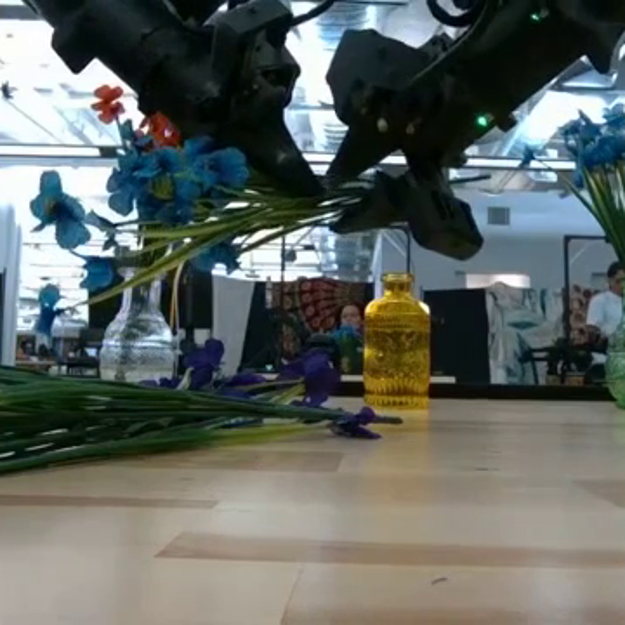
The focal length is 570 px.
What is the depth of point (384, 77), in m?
0.320
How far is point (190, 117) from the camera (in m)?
0.390
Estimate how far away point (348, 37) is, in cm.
32.5
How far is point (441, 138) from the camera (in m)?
0.360
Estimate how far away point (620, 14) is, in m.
0.334
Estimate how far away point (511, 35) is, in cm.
31.7
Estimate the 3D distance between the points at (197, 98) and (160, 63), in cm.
3.8
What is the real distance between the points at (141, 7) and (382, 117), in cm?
21.4
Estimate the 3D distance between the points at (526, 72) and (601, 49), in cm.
4.0
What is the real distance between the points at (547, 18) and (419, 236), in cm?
13.6
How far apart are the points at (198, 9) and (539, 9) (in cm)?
24.9
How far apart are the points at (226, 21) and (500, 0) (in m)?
0.157
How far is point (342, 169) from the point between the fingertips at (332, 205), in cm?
2.9
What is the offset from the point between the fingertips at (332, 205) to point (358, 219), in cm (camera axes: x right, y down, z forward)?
2.1, 1.6, -3.2
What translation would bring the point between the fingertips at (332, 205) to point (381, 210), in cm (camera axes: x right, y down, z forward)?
3.7, 1.1, -3.8
